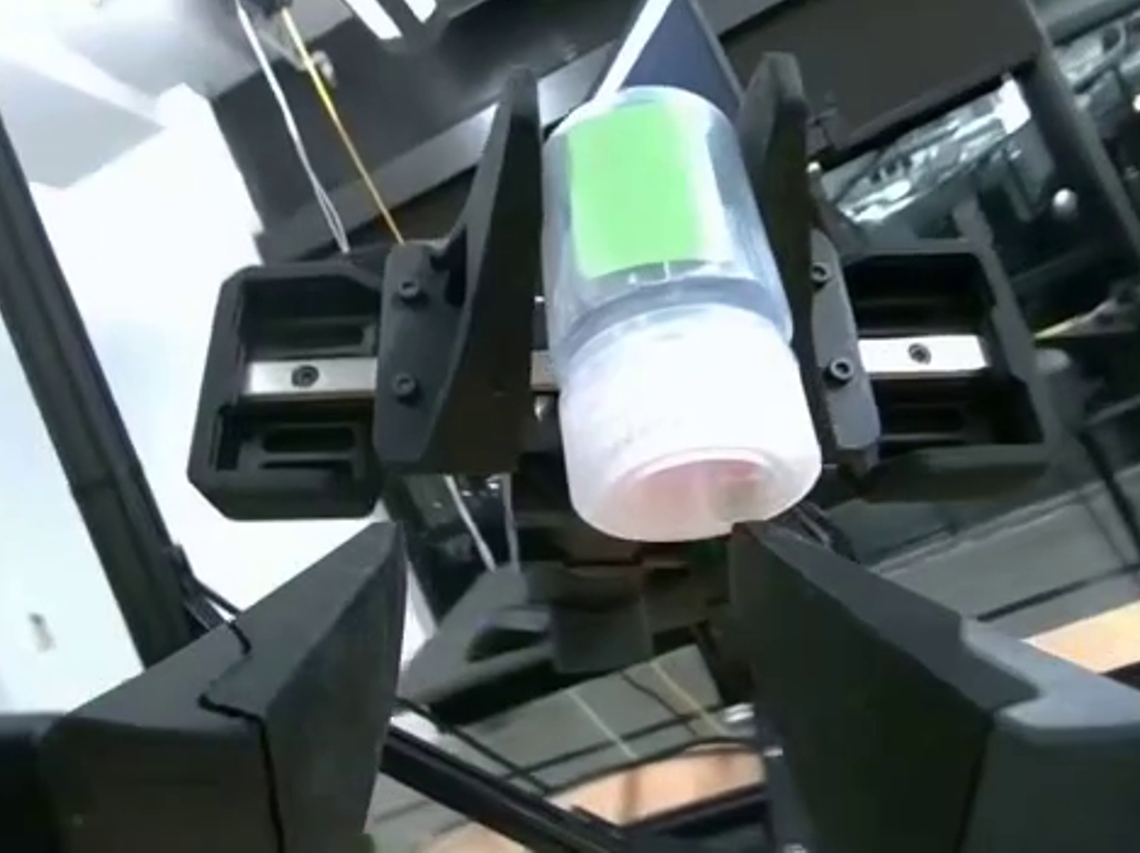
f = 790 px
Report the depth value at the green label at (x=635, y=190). roughly 13.3 cm
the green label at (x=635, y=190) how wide roughly 2.4 cm
